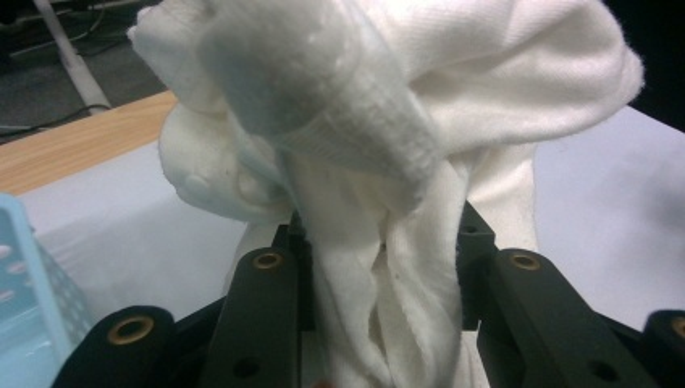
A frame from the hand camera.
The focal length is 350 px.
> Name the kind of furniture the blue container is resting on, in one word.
Table
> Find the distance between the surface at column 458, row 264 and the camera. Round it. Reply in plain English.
I'd say 3 in.
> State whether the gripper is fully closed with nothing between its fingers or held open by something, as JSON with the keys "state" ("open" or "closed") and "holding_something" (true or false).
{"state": "open", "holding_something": true}
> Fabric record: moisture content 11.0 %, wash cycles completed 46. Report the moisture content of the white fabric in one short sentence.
The white fabric's moisture content is 11.0 %.
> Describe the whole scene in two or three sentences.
A black two-fingered gripper is holding up a bunched piece of white fabric, which fills the middle of the view. Below it is a white surface with a wooden edge showing on the left, and a light blue plastic container with holes sits at the lower left. Cables and a pale pole or leg can be seen in the background at the upper left.
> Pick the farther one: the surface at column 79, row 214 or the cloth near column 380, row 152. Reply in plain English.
Farther: the surface at column 79, row 214
